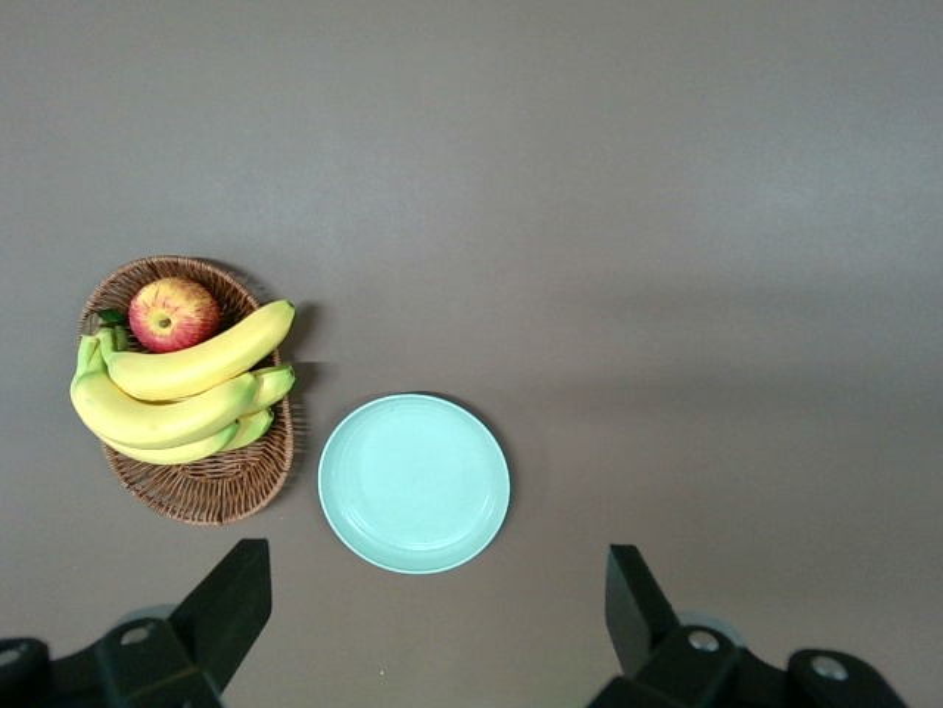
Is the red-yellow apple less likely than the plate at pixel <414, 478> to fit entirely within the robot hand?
No.
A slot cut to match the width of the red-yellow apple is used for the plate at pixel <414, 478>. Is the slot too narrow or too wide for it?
Too narrow.
